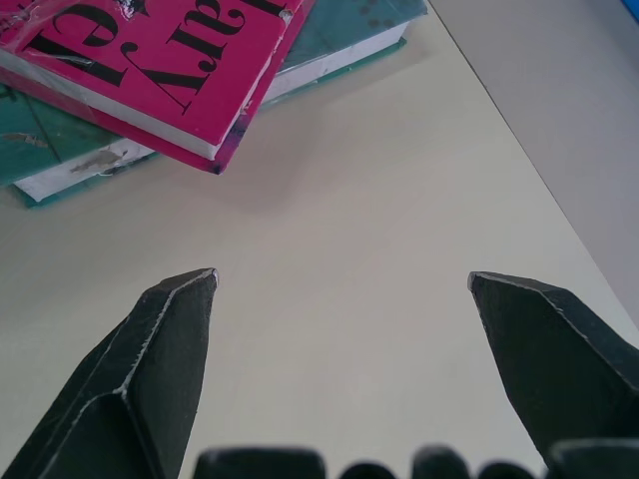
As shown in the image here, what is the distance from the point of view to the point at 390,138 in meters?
0.254

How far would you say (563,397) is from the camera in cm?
6.8

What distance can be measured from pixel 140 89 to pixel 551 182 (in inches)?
10.61

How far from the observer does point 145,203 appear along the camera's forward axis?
20.2cm

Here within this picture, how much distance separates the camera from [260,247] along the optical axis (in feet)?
0.696

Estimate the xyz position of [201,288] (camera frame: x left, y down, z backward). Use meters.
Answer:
(0.026, 0.011, -0.090)

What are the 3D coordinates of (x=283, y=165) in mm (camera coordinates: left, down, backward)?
(19, -43, -228)

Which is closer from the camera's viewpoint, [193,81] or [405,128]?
[193,81]

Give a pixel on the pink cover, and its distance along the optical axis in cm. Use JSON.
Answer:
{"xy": [150, 60], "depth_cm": 16.3}

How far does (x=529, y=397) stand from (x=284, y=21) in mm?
178

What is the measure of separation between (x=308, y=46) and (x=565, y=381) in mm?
204

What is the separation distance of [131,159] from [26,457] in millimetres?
170

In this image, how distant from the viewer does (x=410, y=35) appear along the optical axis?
10.81 inches

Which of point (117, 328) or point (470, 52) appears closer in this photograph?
point (117, 328)

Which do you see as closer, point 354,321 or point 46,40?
point 46,40

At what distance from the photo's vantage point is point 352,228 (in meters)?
0.231

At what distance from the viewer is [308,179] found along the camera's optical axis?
23.1 cm

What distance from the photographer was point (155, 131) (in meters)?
0.168
